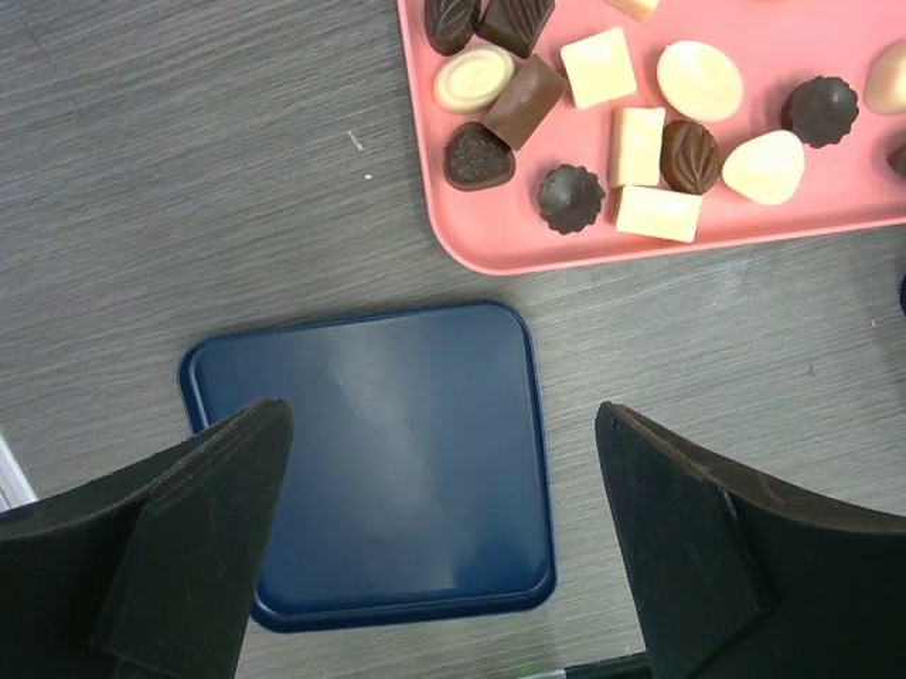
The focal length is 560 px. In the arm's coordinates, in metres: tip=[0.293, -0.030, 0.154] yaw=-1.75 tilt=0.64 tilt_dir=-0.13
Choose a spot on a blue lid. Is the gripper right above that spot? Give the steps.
Blue lid: at (414, 517)
Where the gripper would land: (455, 314)
Error right in the picture ≈ -0.024 m
Error up in the picture ≈ -0.119 m
Picture right, in the arm's axes = (cos(yaw), sin(yaw)) = (cos(-1.75), sin(-1.75)) = (-0.178, -0.984)
Picture up, in the arm's axes = (-sin(yaw), cos(yaw)) = (0.984, -0.178)
Move = error right × picture right + error up × picture up = -0.024 × (-0.178, -0.984) + (-0.119) × (0.984, -0.178) = (-0.113, 0.045) m
New position = tip + move = (0.293, -0.030) + (-0.113, 0.045) = (0.180, 0.015) m
Distance to move = √((-0.113)² + 0.045²) = 0.122 m
Lined up (within 0.02 m)? 0.122 ≥ 0.02, so no
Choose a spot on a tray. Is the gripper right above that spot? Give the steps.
Tray: at (782, 43)
Where the gripper would land: (455, 314)
Error right in the picture ≈ 0.144 m
Error up in the picture ≈ 0.124 m
Picture right, in the arm's axes = (cos(yaw), sin(yaw)) = (cos(-1.75), sin(-1.75)) = (-0.178, -0.984)
Picture up, in the arm's axes = (-sin(yaw), cos(yaw)) = (0.984, -0.178)
Move = error right × picture right + error up × picture up = 0.144 × (-0.178, -0.984) + 0.124 × (0.984, -0.178) = (0.096, -0.164) m
New position = tip + move = (0.293, -0.030) + (0.096, -0.164) = (0.389, -0.194) m
Distance to move = √(0.096² + (-0.164)²) = 0.190 m
Lined up (within 0.02 m)? 0.190 ≥ 0.02, so no
